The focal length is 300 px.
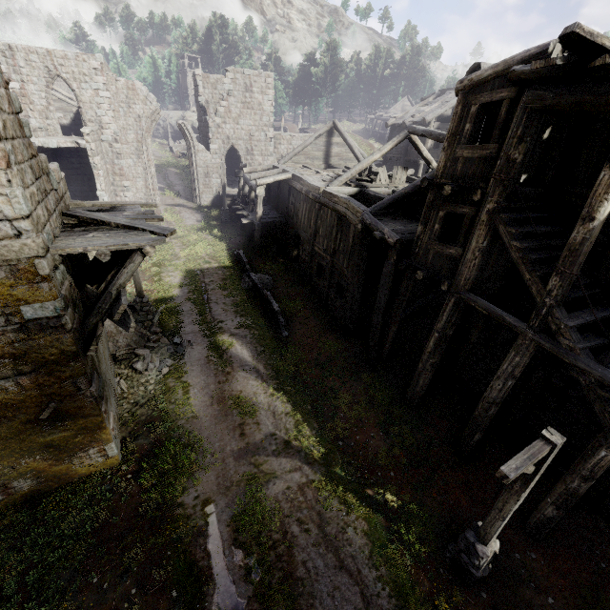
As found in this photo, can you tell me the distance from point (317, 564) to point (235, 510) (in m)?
2.43

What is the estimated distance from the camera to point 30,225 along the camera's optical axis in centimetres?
567

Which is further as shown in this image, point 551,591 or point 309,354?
point 309,354

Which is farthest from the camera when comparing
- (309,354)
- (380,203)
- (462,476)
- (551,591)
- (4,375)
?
(309,354)

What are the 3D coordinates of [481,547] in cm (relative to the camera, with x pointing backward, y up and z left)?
(-693, -551, -401)

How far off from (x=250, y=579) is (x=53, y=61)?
31.3 metres

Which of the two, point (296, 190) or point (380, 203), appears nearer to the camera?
point (380, 203)

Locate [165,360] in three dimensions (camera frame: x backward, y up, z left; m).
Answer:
(-12.34, -2.26, 5.65)

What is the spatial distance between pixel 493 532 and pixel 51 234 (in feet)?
39.0

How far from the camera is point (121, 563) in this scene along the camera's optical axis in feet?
23.6

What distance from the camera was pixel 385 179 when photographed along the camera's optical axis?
18047 millimetres

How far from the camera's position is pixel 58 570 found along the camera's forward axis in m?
7.02

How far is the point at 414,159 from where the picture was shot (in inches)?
1101

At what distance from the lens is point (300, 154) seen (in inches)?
950

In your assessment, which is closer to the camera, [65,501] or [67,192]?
[65,501]

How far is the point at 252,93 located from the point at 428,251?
25.3m

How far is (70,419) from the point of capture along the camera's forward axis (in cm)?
768

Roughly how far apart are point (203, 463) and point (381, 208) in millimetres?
11503

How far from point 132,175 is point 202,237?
9525mm

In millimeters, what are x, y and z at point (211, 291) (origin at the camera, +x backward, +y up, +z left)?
(-17344, 786, 5339)

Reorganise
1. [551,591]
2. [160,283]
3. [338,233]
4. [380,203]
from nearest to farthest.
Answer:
[551,591], [380,203], [338,233], [160,283]

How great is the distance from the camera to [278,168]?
22.3m

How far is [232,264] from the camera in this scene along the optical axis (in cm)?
2011
